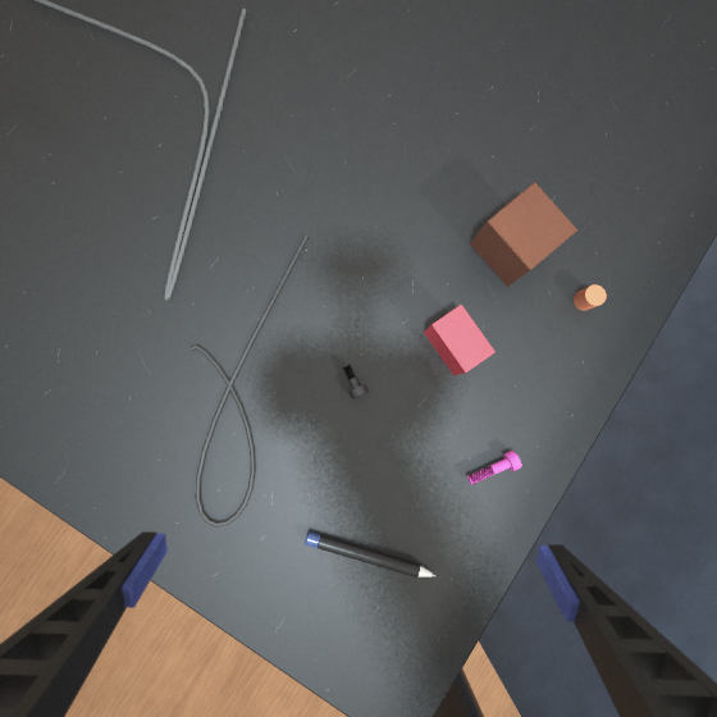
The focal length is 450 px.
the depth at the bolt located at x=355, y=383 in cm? 36.5 cm
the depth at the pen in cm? 35.3 cm
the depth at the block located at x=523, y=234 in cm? 34.2 cm
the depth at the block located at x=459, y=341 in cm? 34.5 cm
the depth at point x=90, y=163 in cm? 38.9 cm
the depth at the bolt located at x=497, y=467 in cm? 36.2 cm
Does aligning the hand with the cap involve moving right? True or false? true
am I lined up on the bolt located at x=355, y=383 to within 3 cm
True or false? false
